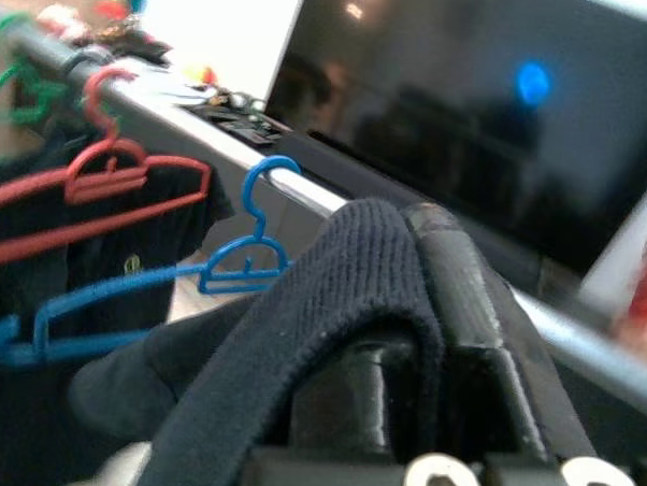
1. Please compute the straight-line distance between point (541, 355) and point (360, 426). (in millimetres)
Approx. 40 millimetres
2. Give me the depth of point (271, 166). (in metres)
Approx. 0.321 metres
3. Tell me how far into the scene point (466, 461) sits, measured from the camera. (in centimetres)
Approx. 8.0 centimetres
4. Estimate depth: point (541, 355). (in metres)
Approx. 0.083 metres
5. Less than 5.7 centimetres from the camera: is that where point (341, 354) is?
Nope
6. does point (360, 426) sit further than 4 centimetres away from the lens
Yep
